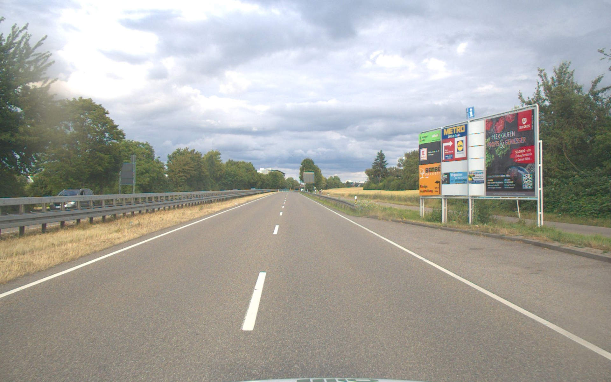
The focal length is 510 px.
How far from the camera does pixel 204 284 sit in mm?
8334

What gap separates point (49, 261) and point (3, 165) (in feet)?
95.7

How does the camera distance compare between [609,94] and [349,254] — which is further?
[609,94]

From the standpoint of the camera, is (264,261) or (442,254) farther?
(442,254)

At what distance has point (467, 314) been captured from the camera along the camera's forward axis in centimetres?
645

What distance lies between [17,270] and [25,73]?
91.7 feet

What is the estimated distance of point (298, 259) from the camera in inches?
454

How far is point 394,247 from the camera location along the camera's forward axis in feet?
45.2

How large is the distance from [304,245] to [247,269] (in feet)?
14.4

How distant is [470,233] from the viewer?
57.1ft

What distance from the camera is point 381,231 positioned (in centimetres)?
1898

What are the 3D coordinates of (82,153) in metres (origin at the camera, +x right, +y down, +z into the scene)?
(-22.54, -3.21, 50.83)

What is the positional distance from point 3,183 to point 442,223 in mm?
29166

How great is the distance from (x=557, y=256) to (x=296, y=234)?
326 inches

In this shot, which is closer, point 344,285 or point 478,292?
point 478,292

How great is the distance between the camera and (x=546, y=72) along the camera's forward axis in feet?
97.2

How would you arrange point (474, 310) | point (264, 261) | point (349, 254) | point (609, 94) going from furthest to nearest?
point (609, 94) > point (349, 254) > point (264, 261) > point (474, 310)

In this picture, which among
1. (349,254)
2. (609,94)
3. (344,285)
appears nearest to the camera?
(344,285)

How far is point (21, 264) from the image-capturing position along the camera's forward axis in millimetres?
9314

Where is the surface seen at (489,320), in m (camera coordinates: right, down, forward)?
(2.15, 1.52, 6.17)

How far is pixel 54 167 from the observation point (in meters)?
47.6

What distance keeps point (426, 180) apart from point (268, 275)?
1536 cm

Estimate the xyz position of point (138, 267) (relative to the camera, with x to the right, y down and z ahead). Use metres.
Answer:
(-3.35, 1.47, 10.03)
